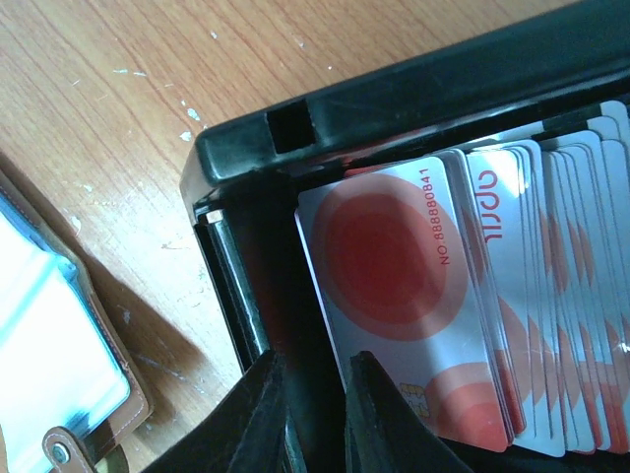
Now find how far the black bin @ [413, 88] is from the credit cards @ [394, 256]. approx 0.064 m
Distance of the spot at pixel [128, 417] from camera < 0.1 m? No.
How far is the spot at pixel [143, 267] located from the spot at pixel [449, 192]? Roughly 0.133 m in a straight line.
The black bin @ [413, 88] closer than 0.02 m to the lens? No.
